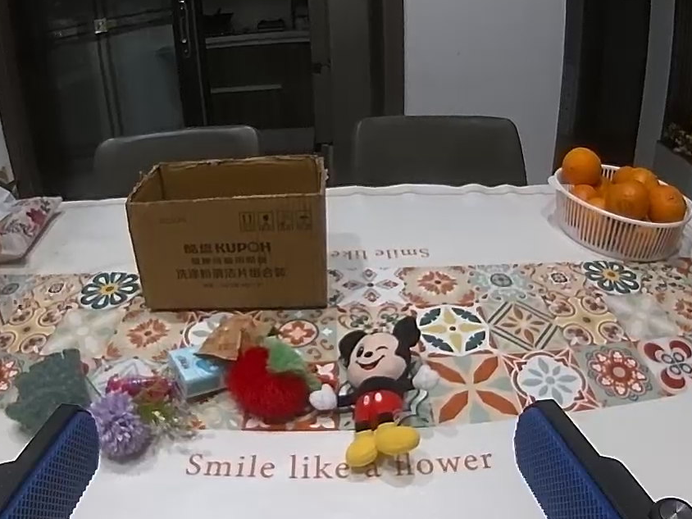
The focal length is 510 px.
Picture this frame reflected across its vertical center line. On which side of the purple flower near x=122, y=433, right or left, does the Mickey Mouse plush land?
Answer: left
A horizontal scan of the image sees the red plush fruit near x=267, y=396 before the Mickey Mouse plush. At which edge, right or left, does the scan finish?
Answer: right
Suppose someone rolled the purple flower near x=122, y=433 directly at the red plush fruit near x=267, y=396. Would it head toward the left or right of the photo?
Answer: right
